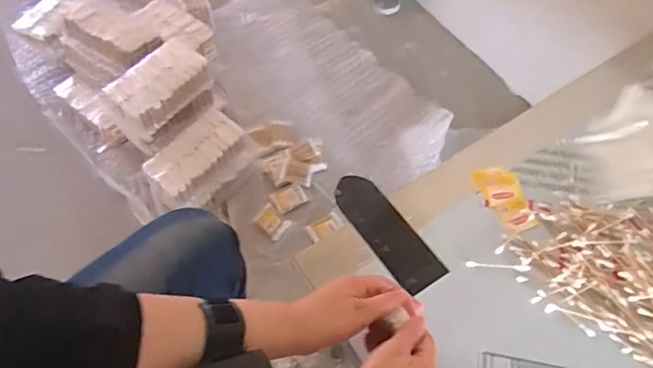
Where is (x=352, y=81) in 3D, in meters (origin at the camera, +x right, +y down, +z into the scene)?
(0.067, -0.265, 1.331)

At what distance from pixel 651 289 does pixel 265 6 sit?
120.2 cm

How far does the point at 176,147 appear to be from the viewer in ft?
3.51

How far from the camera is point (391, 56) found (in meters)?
1.37

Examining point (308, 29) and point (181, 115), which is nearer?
point (181, 115)

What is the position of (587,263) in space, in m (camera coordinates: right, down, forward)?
(0.307, 0.094, 0.606)

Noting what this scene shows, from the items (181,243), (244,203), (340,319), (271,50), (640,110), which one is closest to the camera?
(340,319)

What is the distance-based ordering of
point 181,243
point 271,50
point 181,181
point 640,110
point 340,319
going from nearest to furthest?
point 340,319 < point 181,243 < point 640,110 < point 181,181 < point 271,50

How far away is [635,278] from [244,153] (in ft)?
2.54

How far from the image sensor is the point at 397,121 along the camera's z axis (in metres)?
1.26

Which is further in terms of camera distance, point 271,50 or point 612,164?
point 271,50

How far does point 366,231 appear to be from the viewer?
2.111 feet

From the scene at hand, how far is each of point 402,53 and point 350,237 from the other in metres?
0.87

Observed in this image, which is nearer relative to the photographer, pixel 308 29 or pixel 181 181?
pixel 181 181

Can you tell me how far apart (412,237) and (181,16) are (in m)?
0.92

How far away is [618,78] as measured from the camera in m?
0.73

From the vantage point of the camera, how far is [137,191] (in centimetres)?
115.6

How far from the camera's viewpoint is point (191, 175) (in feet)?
3.40

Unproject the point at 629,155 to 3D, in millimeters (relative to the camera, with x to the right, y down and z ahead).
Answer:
(400, -37, 679)

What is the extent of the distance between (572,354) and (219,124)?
31.09 inches

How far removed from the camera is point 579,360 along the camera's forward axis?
55.9 centimetres

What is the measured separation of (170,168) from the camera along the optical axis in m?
1.05

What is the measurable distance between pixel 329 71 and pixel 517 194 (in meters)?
0.79
